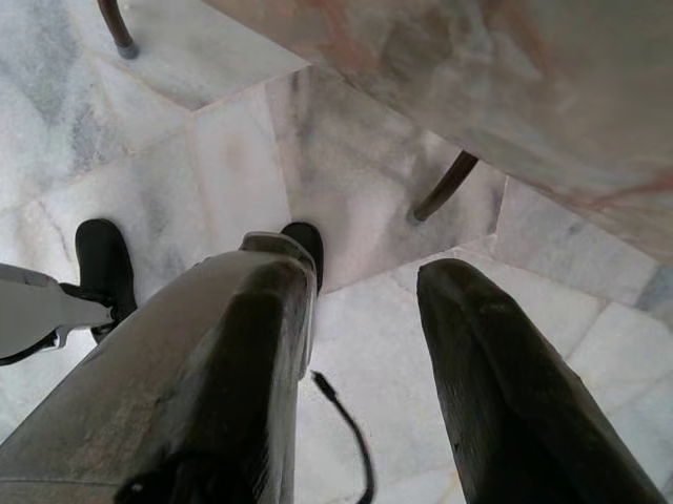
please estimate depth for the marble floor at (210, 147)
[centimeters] 61 cm.
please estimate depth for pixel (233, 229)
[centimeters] 63 cm.
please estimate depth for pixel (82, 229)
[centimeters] 61 cm.
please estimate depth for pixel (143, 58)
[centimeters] 60 cm.
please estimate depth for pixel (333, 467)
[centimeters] 67 cm.
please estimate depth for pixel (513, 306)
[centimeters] 7 cm.
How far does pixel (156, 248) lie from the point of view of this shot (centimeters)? 63 cm.
